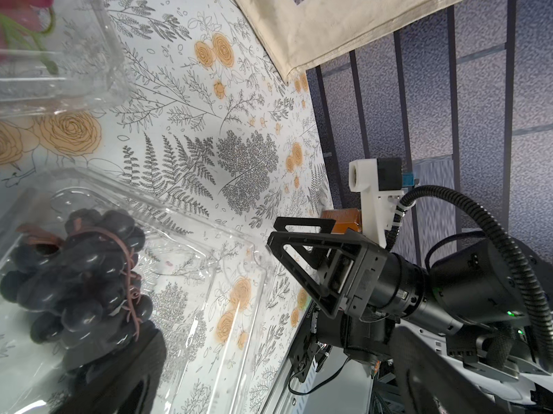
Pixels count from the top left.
Which one is more distant from the lens: the spot at pixel (406, 41) or the spot at pixel (315, 103)?
Answer:
The spot at pixel (315, 103) is more distant.
I'd like the distance from the camera to the spot at pixel (85, 44).
Answer:
I'd say 7.0 inches.
Tell me the distance from the viewpoint to the spot at pixel (545, 147).
Answer:
I'd estimate 17.6 inches.
If I'm looking through this camera, how far away is the spot at pixel (251, 285)?
Answer:
Its depth is about 12.9 inches.
What distance separates the spot at pixel (163, 293) from the camera?
Answer:
That's 8.7 inches.
What's the as-the-crow-flies distance from the spot at pixel (85, 44) to the spot at pixel (406, 41)?
Answer:
Roughly 21.8 inches.
How far back from the lens is the spot at pixel (371, 122)?
Answer:
22.4 inches or so.
